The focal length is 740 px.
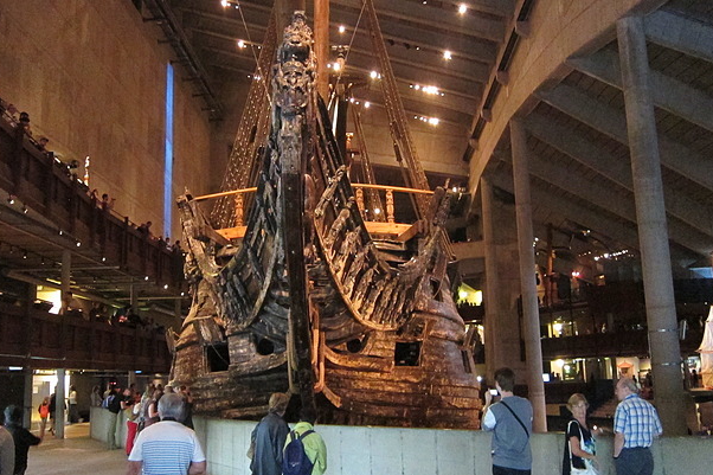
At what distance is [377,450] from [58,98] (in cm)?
1470

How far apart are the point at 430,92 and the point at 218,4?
8.49 metres

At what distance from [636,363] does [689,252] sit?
472 cm

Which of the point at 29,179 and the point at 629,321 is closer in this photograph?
the point at 29,179

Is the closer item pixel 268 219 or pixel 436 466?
pixel 436 466

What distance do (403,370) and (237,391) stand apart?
2286 millimetres

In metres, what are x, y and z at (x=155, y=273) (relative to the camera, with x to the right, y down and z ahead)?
(-5.63, 0.99, 20.53)

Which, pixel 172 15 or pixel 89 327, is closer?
pixel 89 327

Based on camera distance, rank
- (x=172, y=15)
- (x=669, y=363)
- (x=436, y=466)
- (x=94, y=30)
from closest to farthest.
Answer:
(x=436, y=466) < (x=669, y=363) < (x=94, y=30) < (x=172, y=15)

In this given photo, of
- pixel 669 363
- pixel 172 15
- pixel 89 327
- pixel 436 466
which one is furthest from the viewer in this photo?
pixel 172 15

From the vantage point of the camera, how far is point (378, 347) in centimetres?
1012

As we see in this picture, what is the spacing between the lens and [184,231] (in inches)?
459

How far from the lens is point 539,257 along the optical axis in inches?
1445

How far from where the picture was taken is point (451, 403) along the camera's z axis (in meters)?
11.0

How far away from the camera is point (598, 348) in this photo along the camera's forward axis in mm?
26820

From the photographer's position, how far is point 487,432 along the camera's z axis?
547 cm

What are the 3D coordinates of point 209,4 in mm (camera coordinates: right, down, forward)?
(-5531, -8749, 27284)

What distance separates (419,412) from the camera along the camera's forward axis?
10.1 metres

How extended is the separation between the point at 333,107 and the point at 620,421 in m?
10.2

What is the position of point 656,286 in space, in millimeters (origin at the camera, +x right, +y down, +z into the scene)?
(4724, 762, 11693)

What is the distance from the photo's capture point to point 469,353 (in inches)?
525

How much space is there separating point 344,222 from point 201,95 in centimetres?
2425

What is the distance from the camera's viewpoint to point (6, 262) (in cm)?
1753
